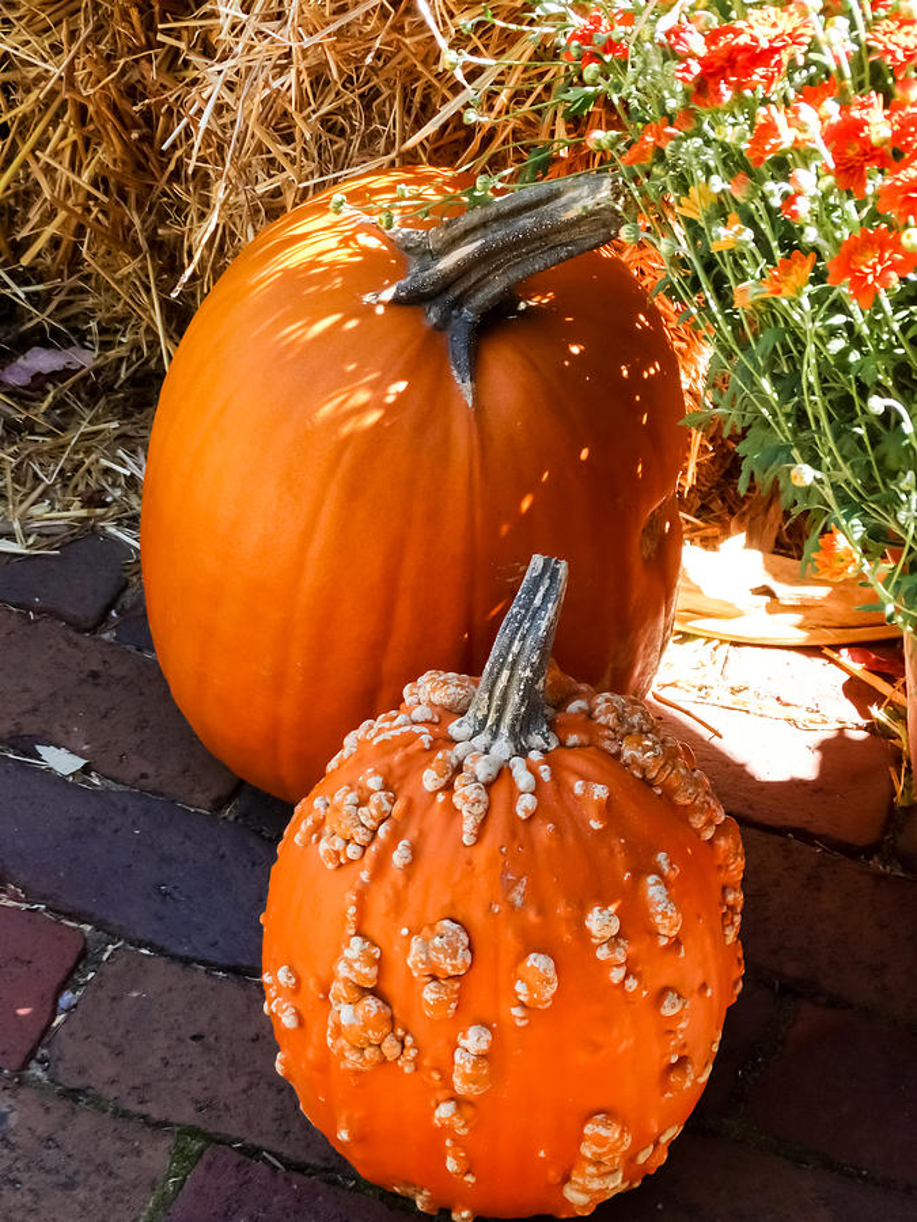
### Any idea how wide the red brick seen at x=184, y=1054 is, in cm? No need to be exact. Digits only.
8

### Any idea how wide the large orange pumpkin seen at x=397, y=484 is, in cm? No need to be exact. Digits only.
32

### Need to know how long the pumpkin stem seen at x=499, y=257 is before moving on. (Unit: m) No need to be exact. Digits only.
0.15

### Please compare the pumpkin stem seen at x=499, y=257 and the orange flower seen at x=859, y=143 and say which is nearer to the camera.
orange flower

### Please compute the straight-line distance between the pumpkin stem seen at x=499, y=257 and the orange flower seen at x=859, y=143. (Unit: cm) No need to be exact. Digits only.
31

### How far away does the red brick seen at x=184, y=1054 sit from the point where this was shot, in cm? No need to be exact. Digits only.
112

